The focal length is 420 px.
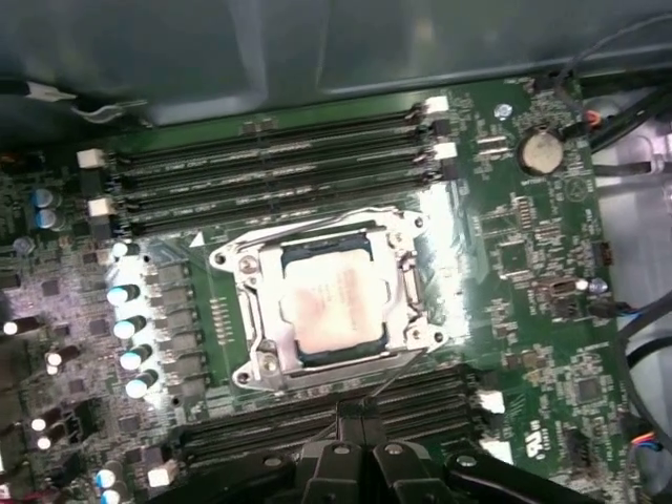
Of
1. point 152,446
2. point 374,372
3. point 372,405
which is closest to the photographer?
point 372,405

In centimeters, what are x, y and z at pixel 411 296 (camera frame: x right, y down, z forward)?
(3.6, 1.9, 19.5)

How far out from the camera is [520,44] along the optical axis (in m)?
0.172

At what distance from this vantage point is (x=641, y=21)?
16.8cm

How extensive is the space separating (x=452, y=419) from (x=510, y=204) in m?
0.109

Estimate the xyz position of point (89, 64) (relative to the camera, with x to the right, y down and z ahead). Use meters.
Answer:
(-0.078, -0.061, 0.131)

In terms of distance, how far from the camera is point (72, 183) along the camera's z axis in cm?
18.2

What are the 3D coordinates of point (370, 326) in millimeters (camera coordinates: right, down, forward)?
(17, 32, 191)

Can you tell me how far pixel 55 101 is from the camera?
0.146 meters

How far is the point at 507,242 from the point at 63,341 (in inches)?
8.34

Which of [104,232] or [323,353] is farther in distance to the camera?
[323,353]

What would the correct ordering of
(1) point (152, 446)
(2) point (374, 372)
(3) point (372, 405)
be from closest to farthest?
(3) point (372, 405), (1) point (152, 446), (2) point (374, 372)

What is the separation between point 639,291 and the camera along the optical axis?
22.9 centimetres

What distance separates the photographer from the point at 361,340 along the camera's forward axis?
0.625 feet

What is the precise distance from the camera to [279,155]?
19.0cm

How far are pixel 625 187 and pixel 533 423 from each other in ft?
0.455

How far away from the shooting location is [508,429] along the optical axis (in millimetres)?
207

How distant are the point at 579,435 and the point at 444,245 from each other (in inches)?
4.63

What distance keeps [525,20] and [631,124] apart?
0.113 m

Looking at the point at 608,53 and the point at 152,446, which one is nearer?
the point at 152,446

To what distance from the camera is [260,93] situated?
177 mm

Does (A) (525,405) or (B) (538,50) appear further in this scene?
(A) (525,405)

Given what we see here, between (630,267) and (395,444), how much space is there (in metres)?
0.190
